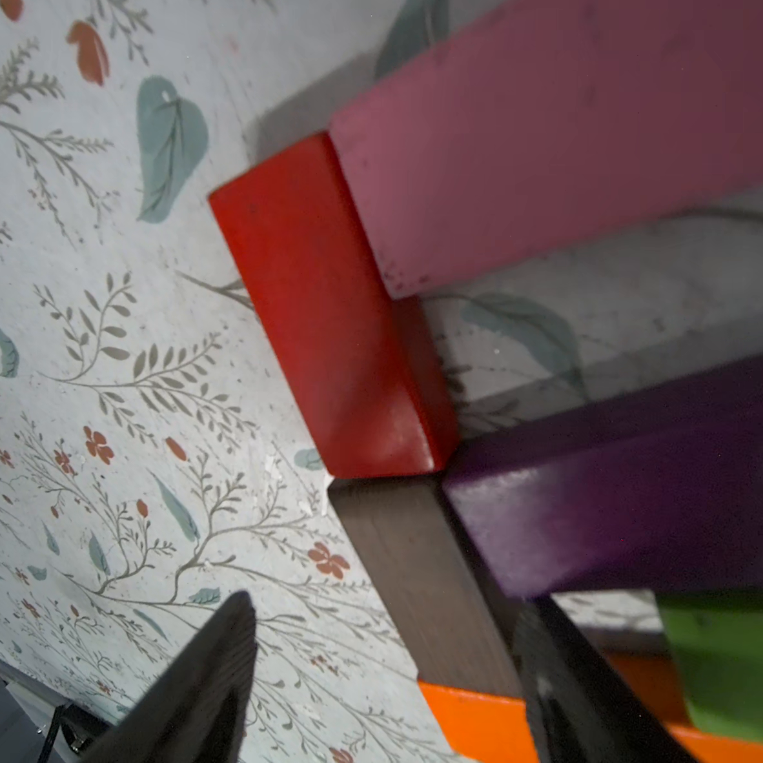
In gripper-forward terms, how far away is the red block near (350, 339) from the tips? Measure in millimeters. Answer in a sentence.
The fingertips would draw level with the red block near (350, 339) after a forward move of 12 mm.
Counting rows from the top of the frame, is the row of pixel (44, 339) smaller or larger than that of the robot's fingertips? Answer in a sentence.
The row number is smaller for pixel (44, 339).
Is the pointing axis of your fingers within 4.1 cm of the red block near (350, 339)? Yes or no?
no
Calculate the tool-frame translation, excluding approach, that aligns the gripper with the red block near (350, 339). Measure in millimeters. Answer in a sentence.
To center the red block near (350, 339) on the tool axis, the gripper moves 9 mm left and 56 mm up.
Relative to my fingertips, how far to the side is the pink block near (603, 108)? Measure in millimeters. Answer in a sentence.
The lateral shift required before the jaws line up with the pink block near (603, 108) is 24 mm right.
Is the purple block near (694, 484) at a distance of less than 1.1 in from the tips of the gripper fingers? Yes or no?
no
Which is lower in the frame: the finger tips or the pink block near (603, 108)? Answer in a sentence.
The finger tips are lower in the frame.
